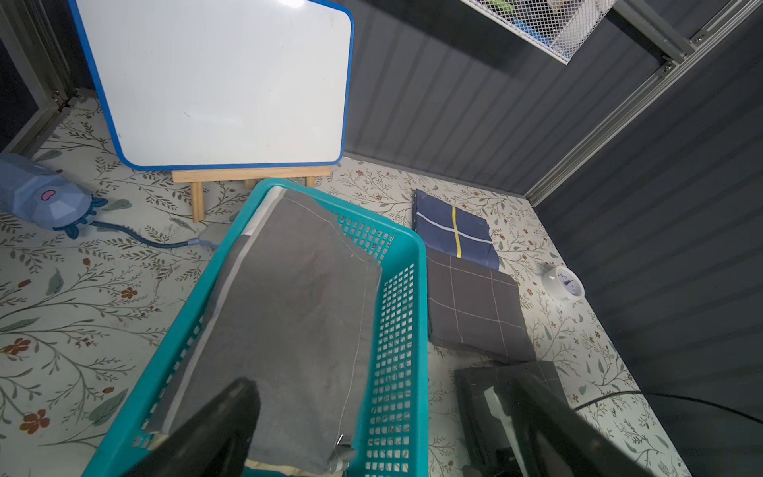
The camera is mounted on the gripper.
lateral correction for the folded grey pillowcase @ column 297, row 309: left by 98mm
tool tip to the teal basket @ column 396, row 330: 295mm
remaining stroke from fingertips to the folded grey pillowcase @ column 297, row 309: 181mm
